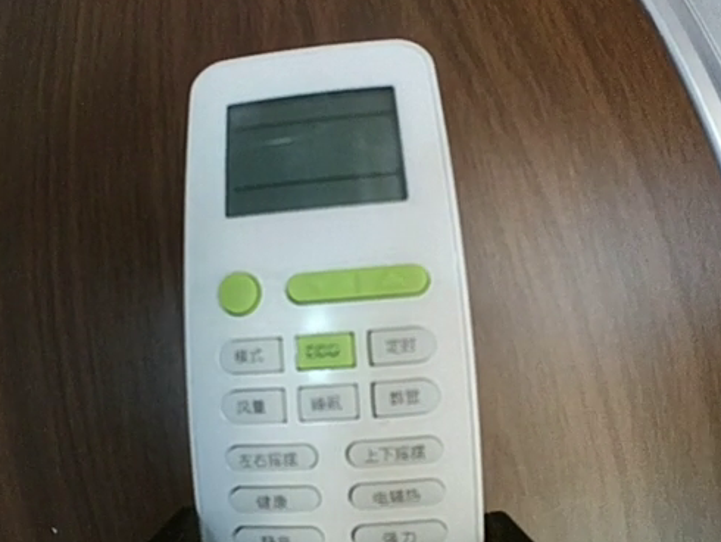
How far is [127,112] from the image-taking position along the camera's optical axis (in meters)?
0.119

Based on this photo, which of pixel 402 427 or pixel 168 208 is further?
pixel 168 208

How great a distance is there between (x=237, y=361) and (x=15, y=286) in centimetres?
7.6

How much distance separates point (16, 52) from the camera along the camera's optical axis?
0.127m

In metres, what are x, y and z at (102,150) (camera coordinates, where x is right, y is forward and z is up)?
(-0.068, 0.117, 0.032)

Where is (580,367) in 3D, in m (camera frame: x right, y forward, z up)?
(0.050, 0.103, -0.021)

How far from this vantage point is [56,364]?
10.6 cm

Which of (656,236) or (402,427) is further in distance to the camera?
(656,236)

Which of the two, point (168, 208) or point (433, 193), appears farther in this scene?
point (168, 208)

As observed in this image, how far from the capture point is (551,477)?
9.9cm

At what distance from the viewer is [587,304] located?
10.6 centimetres

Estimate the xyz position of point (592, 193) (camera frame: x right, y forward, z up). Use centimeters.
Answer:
(5.7, 11.2, 1.9)

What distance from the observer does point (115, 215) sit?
11.3 cm

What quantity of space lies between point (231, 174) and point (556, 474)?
0.309 ft

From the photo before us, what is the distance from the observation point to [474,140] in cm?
11.5

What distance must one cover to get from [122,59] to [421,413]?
0.404 feet

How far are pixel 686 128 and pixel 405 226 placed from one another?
9.4 cm

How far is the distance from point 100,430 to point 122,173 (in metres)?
0.065

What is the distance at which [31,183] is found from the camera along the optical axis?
0.381 feet

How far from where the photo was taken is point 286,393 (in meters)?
0.083
